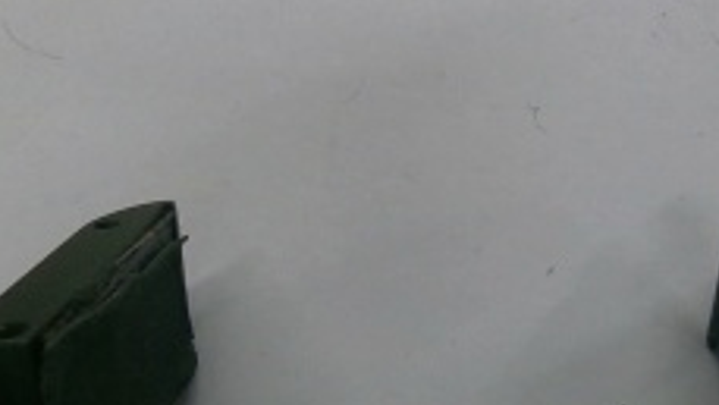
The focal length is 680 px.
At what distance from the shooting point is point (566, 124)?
12.2cm

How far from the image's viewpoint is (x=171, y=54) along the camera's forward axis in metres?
0.134

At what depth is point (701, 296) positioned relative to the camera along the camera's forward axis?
0.104 meters

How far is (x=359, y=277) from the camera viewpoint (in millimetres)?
109

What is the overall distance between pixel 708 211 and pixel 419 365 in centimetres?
5.6

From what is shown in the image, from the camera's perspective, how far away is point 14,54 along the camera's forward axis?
13.6 cm

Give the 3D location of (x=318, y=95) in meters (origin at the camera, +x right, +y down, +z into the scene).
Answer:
(-0.007, -0.019, 0.128)

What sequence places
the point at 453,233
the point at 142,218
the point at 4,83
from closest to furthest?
the point at 142,218
the point at 453,233
the point at 4,83

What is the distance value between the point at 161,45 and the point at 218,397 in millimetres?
70

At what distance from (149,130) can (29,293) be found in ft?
0.193

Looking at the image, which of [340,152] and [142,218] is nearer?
[142,218]

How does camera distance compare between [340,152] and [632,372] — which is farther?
[340,152]

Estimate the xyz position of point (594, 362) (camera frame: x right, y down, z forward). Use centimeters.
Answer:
(3.6, 2.4, 10.0)

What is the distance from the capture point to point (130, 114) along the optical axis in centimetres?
12.7

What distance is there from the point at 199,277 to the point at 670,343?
75 millimetres

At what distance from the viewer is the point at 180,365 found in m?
0.097

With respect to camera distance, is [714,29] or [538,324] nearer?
[538,324]

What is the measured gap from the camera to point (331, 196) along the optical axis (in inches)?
4.60

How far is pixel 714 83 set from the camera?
0.125 m

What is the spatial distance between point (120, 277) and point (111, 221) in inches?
0.52

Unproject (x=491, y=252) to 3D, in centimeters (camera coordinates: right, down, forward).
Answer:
(2.2, 0.8, 11.0)

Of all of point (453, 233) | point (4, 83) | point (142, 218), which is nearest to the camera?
point (142, 218)

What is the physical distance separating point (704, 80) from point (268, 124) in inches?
3.22
